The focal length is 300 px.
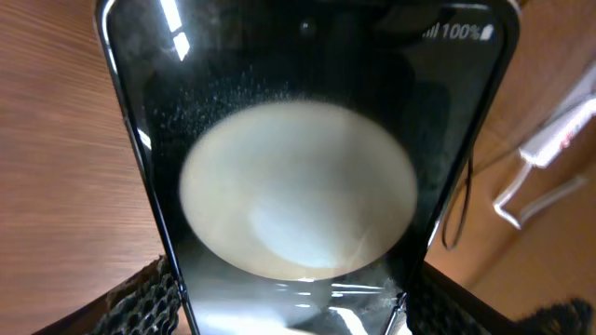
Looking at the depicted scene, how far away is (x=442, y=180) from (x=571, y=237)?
859 millimetres

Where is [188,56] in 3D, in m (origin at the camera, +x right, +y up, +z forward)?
(-0.022, 0.022, 0.059)

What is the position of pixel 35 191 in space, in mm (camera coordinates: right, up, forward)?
(-143, -13, 163)

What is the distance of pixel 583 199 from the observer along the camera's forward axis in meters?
0.682

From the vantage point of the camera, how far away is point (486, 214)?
0.536 m

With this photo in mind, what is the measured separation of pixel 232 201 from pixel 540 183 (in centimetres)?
71.5

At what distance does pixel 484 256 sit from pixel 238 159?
0.797 meters

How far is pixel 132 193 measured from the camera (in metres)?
0.190

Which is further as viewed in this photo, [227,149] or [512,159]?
[512,159]

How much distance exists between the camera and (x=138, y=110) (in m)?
0.064

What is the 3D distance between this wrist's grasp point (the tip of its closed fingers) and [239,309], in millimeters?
21

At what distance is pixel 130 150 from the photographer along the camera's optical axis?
0.576ft

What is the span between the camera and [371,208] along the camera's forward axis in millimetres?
76

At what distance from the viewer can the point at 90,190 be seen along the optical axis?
0.579 feet

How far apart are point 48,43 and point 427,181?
16.5cm

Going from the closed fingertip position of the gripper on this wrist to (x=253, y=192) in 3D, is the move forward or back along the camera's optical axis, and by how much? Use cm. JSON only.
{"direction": "back", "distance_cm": 2.1}

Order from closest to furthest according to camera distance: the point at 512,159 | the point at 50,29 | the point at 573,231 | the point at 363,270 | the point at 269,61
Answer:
the point at 269,61
the point at 363,270
the point at 50,29
the point at 512,159
the point at 573,231

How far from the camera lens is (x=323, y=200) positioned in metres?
0.075

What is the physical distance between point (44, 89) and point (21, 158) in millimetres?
39

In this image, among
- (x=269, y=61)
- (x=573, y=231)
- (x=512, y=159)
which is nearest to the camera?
(x=269, y=61)

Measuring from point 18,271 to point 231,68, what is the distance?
0.703ft

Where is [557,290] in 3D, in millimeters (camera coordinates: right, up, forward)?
(585, -278, 676)

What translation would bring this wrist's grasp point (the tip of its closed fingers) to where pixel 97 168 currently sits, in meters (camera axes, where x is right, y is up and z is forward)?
(-0.114, 0.033, 0.077)

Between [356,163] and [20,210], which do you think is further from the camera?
[20,210]

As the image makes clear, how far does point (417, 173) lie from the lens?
0.233 feet

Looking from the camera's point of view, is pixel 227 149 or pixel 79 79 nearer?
pixel 227 149

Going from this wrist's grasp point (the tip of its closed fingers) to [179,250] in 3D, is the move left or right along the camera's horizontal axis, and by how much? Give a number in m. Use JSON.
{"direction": "left", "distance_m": 0.032}
